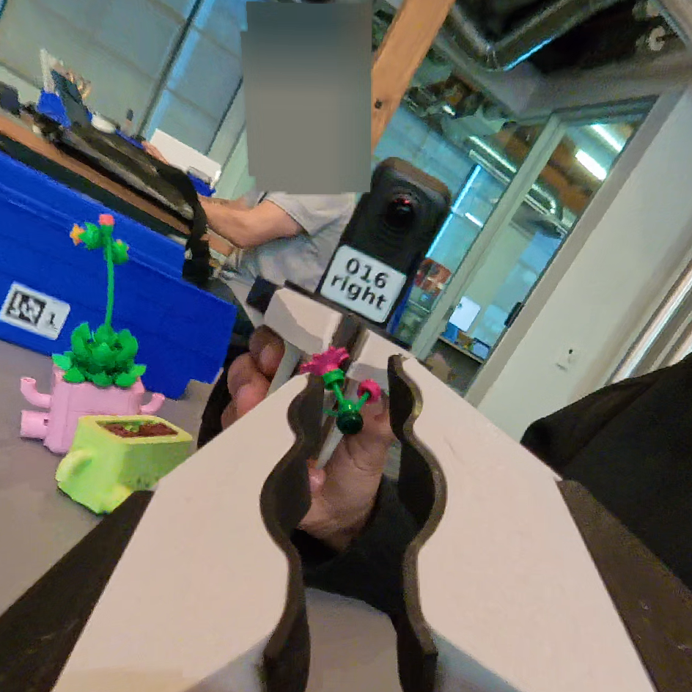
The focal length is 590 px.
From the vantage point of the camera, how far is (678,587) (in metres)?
0.073

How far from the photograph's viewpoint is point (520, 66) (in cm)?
455.8

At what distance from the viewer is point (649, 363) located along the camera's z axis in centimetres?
316.4

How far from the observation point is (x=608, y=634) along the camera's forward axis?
66mm

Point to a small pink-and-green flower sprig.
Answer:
[335,380]

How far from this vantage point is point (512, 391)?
3.278m

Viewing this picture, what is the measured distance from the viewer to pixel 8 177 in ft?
1.945

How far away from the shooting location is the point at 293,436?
10.5 cm
